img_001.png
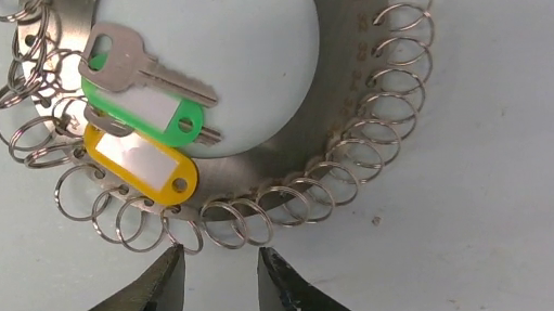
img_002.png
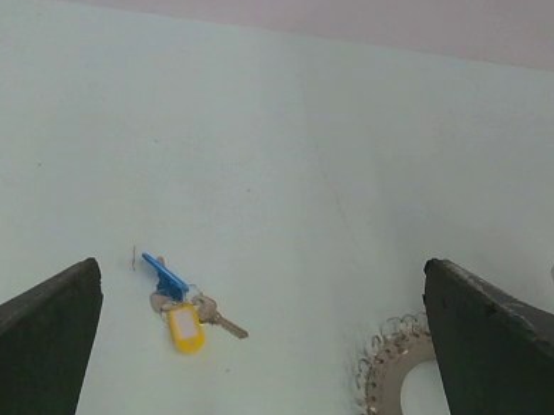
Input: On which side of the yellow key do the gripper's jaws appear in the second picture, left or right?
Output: Right.
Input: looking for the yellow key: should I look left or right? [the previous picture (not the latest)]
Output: Left.
